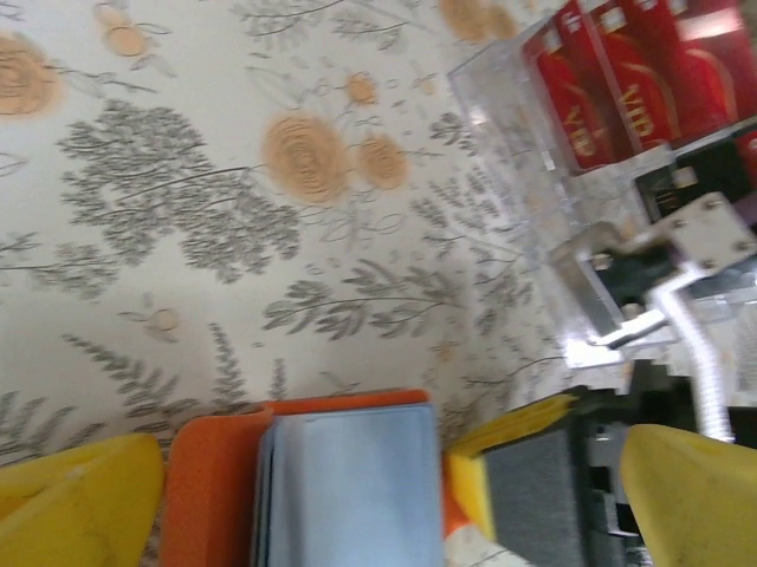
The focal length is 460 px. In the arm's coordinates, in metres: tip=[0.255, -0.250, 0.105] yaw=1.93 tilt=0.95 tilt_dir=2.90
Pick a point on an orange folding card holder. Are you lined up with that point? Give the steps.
Orange folding card holder: at (206, 530)
Spot straight below the gripper: (251, 441)
Gap right in the picture: about -0.013 m
Gap up in the picture: about -0.025 m
Picture right, in the arm's axes = (cos(yaw), sin(yaw)) = (cos(1.93), sin(1.93)) = (-0.352, 0.936)
Picture up, in the arm's axes = (-sin(yaw), cos(yaw)) = (-0.936, -0.352)
Move = gap right * picture right + gap up * picture up = -0.013 * (-0.352, 0.936) + (-0.025) * (-0.936, -0.352) = (0.028, -0.003) m
Goal = tip + move = (0.255, -0.250) + (0.028, -0.003) = (0.283, -0.253) m
Distance to move = sqrt(0.028^2 + (-0.003)^2) = 0.028 m
Lined up (within 0.02 m)? 0.028 >= 0.02, so no
